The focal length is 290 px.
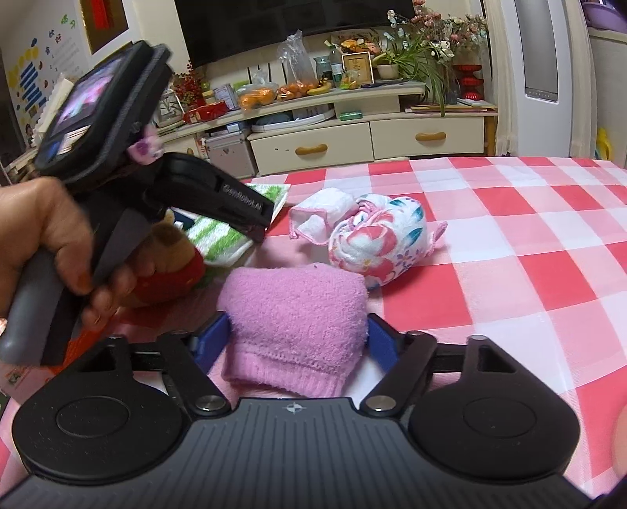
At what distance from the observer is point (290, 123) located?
1134 millimetres

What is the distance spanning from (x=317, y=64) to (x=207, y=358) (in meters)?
1.330

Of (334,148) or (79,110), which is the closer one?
(79,110)

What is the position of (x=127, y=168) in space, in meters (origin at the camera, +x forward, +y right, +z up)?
(0.109, -0.077, 0.036)

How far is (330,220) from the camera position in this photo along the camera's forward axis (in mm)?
187

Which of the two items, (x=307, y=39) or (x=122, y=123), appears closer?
(x=122, y=123)

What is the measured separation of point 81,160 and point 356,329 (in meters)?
0.133

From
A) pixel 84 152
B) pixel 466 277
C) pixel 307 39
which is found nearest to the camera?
pixel 84 152

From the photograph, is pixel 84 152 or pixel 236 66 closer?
pixel 84 152

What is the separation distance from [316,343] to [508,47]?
1.284 m

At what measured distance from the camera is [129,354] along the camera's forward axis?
0.236ft

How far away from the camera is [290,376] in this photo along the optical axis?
111 millimetres

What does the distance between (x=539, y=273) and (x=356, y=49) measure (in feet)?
4.294

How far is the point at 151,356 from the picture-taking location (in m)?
0.078

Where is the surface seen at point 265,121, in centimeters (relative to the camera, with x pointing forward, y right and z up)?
(117.8, -15.9, 56.4)

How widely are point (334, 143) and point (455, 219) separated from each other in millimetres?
1006

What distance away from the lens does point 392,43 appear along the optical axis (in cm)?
102.0

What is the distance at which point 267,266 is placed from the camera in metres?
0.223

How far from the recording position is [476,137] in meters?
1.001

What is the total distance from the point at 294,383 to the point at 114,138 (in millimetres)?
124

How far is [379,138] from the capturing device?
1.092m

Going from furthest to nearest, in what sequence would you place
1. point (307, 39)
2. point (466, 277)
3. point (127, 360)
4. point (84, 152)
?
point (307, 39), point (466, 277), point (84, 152), point (127, 360)

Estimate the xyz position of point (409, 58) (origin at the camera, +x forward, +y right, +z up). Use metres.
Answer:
(0.989, 0.463, 0.824)
